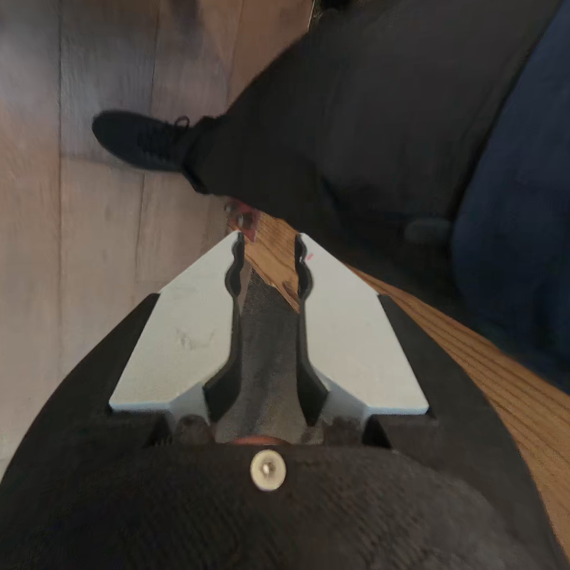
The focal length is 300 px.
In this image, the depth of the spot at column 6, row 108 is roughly 20.1 inches.
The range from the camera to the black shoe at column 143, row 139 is 22.7 inches.
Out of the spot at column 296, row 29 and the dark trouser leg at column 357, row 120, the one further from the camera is the spot at column 296, row 29.
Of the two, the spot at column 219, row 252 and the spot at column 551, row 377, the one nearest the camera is the spot at column 219, row 252.
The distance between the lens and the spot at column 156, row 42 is 22.0 inches.
